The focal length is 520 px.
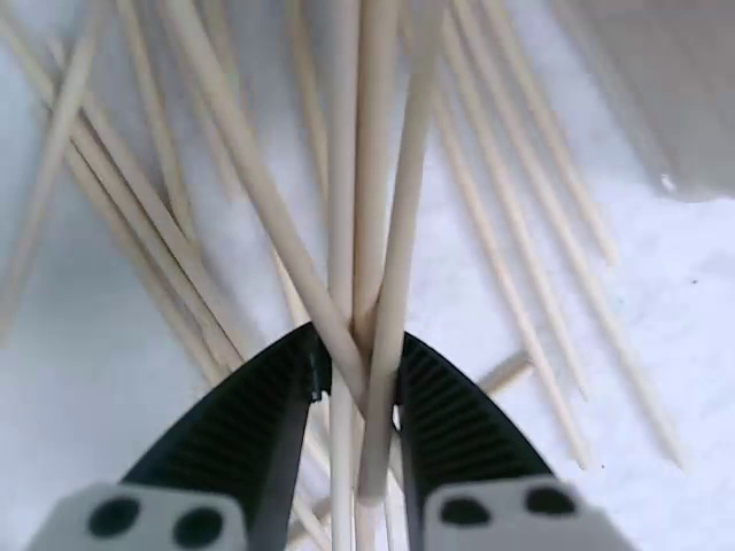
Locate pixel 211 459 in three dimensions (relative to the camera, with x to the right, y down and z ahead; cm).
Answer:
(-2.5, 3.2, 8.7)

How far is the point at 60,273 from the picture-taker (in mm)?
178

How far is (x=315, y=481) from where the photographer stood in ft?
0.662

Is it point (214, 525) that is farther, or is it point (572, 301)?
point (572, 301)

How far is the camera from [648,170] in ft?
0.579

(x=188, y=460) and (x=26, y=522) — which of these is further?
(x=26, y=522)

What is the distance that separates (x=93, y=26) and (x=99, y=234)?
6.5 cm

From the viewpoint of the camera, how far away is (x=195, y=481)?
0.270ft

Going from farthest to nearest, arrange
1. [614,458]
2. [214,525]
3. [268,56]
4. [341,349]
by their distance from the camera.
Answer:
[614,458]
[268,56]
[341,349]
[214,525]

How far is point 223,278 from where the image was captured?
0.183m

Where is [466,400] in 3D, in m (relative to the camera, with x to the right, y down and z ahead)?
(0.021, 0.027, 0.105)

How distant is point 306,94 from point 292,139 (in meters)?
0.015

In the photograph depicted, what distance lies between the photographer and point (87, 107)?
0.542 feet

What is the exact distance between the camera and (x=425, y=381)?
0.113m

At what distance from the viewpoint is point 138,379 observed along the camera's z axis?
189 millimetres

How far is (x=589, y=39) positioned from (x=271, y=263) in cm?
12.6

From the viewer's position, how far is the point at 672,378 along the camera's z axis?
0.653 feet

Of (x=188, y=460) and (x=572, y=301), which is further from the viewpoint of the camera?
(x=572, y=301)

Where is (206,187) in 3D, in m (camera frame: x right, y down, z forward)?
(-0.051, -0.027, 0.174)

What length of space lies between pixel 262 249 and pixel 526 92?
0.333 ft

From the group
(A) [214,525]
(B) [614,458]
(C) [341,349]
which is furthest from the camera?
(B) [614,458]

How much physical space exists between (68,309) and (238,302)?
2.29 inches

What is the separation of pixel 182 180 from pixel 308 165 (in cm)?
4.2
